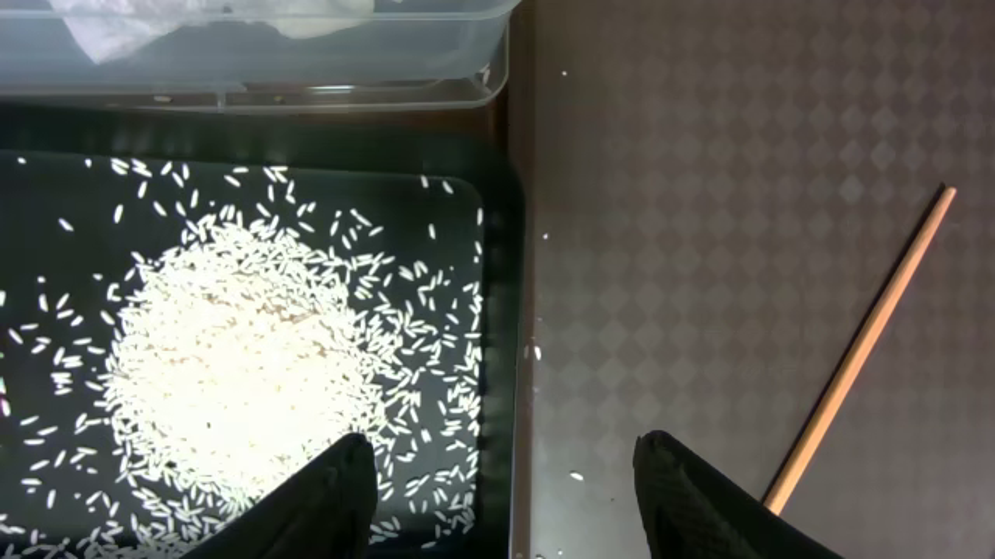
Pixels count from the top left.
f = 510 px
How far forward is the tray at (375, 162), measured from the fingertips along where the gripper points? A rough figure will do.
6 inches.
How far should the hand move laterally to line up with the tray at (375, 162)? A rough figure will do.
Roughly 2 inches left.
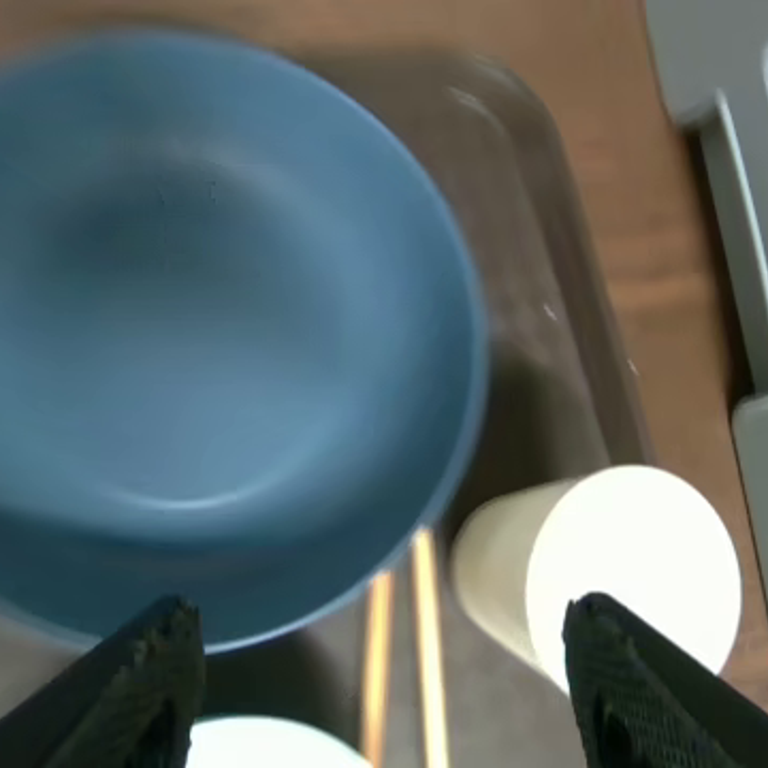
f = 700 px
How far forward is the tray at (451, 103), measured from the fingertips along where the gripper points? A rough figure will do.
11 inches.
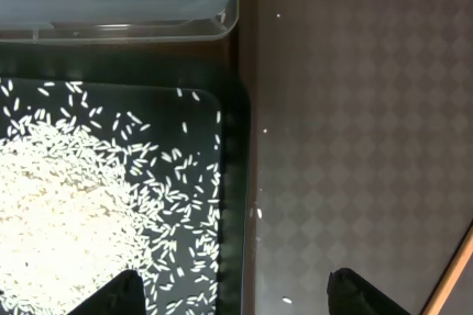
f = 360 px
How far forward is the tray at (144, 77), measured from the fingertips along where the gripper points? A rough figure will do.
6 inches.
